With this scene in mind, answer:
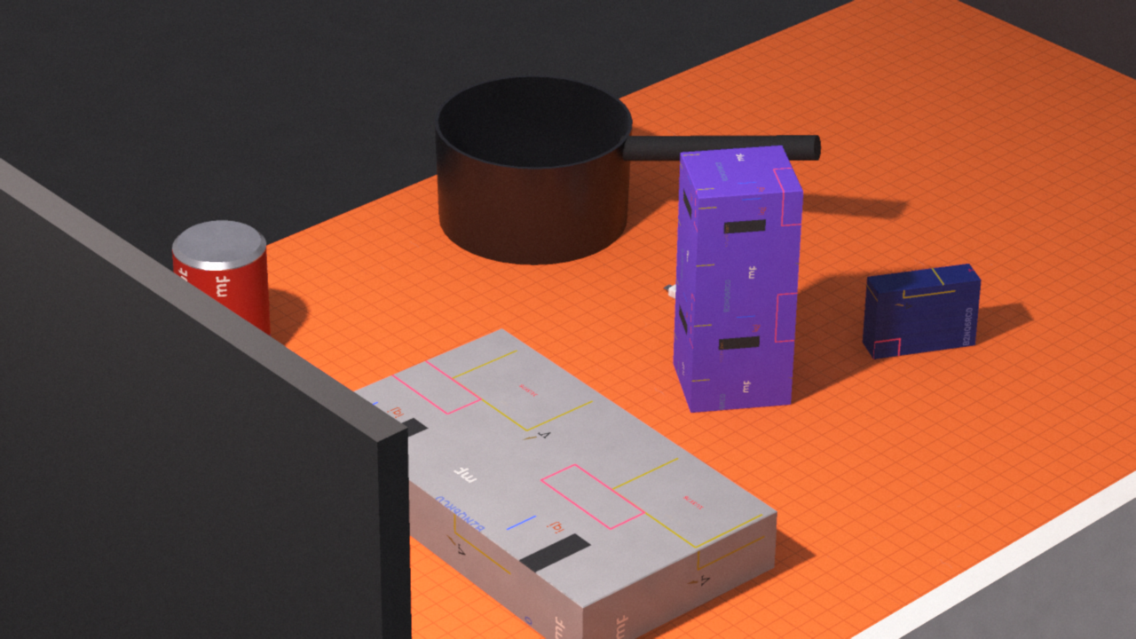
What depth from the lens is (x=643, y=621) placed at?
2184mm

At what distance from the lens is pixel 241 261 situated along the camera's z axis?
2412mm

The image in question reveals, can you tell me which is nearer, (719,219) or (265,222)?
(719,219)

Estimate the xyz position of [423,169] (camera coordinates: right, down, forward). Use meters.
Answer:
(-0.202, -0.211, 4.312)

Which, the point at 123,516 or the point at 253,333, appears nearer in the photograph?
the point at 253,333

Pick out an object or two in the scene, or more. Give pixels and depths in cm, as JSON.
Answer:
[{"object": "pot", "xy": [555, 196], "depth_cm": 258.8}]

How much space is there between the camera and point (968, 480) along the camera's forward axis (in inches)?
92.84

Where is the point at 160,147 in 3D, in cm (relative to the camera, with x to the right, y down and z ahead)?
(-57.7, -24.3, 435.6)

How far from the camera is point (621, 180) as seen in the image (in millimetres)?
2633

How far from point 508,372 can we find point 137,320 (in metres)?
0.714

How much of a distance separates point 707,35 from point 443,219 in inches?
81.38

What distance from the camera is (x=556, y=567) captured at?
2.170 m

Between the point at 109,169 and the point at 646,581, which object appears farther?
the point at 109,169

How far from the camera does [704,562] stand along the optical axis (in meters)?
2.201

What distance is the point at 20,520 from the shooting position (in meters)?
1.903

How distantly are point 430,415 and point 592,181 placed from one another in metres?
0.348

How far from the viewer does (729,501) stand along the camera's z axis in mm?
2241

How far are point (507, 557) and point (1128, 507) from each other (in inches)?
17.17
